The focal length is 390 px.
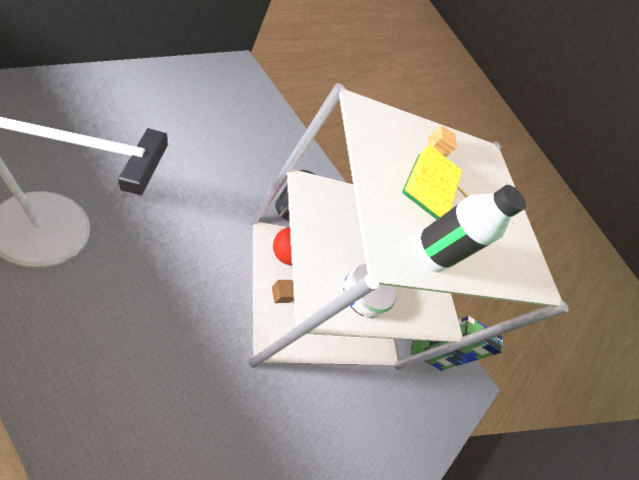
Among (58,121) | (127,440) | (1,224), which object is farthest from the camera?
(58,121)

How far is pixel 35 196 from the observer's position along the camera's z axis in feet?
2.157

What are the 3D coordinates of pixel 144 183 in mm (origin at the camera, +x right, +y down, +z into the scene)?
(-209, -67, 462)

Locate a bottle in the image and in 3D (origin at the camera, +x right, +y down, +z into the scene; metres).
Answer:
(467, 228), at (0.154, -0.012, 0.407)

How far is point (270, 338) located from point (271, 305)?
6.6 centimetres

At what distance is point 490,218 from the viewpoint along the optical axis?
39.5cm

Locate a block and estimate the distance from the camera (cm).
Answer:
(443, 140), 56.9 cm

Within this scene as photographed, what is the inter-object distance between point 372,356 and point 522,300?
0.387 metres

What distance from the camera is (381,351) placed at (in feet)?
2.795

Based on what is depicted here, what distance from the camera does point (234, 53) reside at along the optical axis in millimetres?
1102

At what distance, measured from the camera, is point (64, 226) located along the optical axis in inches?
25.88

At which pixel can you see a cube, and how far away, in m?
(283, 291), 0.768 m

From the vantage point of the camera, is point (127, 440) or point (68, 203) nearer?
point (127, 440)

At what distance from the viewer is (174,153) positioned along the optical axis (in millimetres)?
851

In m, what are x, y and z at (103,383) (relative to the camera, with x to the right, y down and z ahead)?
(-0.331, 0.220, 0.595)

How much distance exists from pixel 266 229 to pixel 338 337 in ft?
0.916

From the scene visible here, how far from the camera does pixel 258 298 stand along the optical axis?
776mm

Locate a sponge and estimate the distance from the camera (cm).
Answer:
(433, 182), 51.2 cm

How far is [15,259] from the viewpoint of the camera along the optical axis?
0.602 meters

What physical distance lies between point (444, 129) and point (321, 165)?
0.504 m

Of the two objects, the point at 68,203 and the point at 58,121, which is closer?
the point at 68,203
